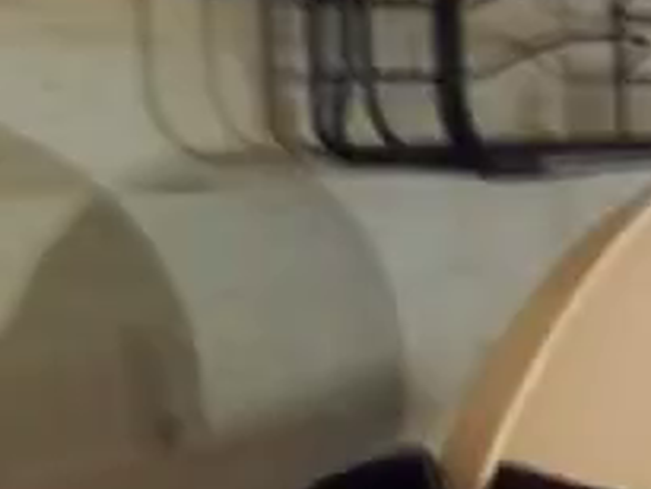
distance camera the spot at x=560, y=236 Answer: 539 millimeters
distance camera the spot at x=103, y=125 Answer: 379 millimeters
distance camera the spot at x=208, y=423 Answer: 404 millimeters
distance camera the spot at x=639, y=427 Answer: 236 millimeters
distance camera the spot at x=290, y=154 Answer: 433 millimeters
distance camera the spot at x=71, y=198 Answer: 370 millimeters
